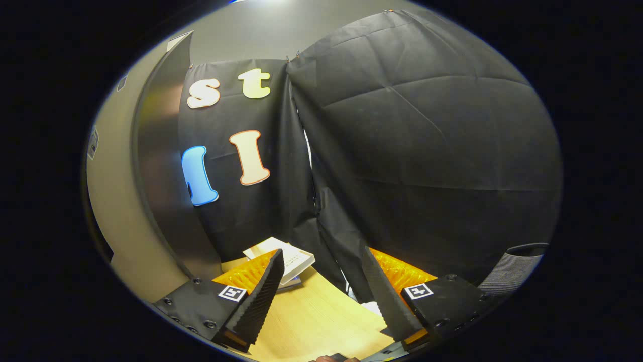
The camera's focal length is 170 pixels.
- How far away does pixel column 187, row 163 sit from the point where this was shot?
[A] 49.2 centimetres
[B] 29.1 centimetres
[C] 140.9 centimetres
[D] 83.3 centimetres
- [A]
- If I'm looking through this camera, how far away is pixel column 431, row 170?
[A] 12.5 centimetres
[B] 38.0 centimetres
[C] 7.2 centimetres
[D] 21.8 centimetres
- [B]
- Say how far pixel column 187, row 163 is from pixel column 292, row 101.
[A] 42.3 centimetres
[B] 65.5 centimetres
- [B]
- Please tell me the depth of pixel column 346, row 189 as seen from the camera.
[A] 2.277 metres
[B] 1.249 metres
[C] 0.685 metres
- [C]
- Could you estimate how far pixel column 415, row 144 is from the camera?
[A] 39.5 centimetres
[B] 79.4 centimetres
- [A]
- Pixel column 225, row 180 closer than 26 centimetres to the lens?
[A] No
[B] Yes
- [A]
